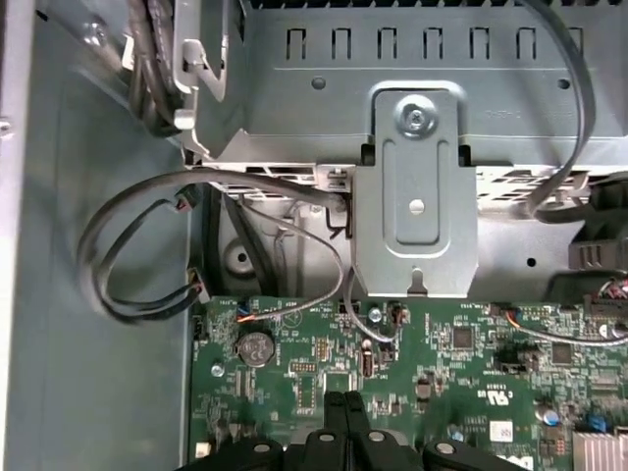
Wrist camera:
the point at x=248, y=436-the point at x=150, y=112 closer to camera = point at x=150, y=112
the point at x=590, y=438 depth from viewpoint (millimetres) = 217
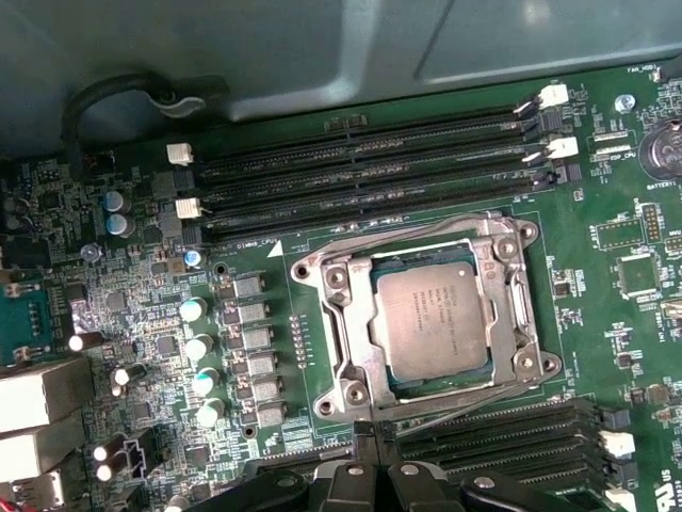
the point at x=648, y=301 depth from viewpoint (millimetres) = 177
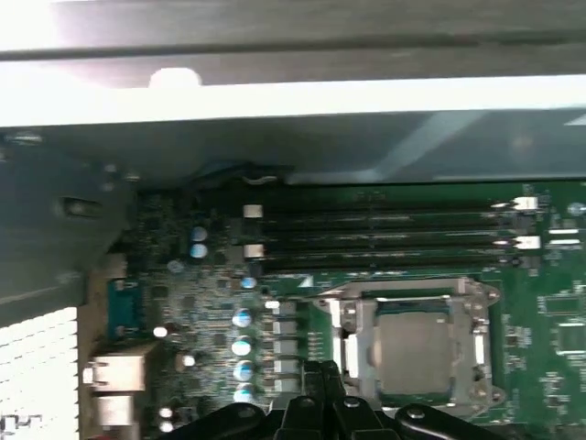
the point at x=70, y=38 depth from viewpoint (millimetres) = 54
